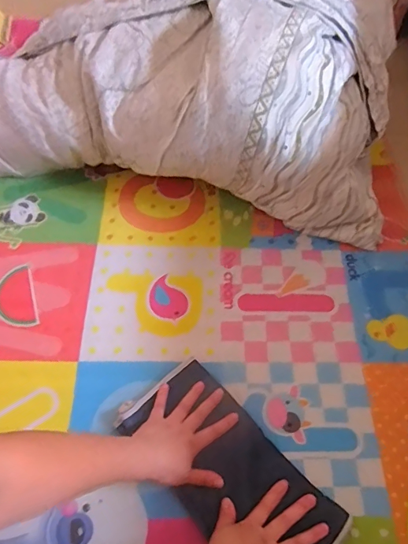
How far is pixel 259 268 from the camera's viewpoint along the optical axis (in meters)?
0.764

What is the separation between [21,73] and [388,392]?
78.6cm

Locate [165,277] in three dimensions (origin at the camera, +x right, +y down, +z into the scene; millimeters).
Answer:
(-64, 12, 746)

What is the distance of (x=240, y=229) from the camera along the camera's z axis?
0.814 metres

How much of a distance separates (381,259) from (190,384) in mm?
415

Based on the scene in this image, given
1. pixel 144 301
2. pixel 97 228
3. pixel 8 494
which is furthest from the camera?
pixel 97 228

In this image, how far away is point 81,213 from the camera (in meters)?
0.821

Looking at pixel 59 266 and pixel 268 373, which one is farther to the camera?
pixel 59 266

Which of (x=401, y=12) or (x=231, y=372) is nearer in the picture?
(x=231, y=372)

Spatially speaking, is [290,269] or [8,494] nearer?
[8,494]

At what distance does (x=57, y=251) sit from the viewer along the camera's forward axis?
77.1cm

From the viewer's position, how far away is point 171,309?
0.713 m

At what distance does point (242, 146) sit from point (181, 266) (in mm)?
215

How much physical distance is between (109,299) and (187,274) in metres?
0.135

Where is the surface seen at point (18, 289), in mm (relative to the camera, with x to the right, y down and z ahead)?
(-295, 30, 724)

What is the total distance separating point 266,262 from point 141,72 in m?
0.351

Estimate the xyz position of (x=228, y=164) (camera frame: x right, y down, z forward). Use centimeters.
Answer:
(3.7, -15.8, 69.3)

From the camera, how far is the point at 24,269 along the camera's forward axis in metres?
0.745

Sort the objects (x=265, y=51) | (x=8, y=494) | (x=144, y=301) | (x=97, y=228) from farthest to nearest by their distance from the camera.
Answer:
1. (x=97, y=228)
2. (x=144, y=301)
3. (x=265, y=51)
4. (x=8, y=494)

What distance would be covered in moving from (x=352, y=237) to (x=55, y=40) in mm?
595

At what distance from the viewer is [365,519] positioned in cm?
52.7

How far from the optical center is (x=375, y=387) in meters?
0.647

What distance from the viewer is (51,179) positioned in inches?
34.10
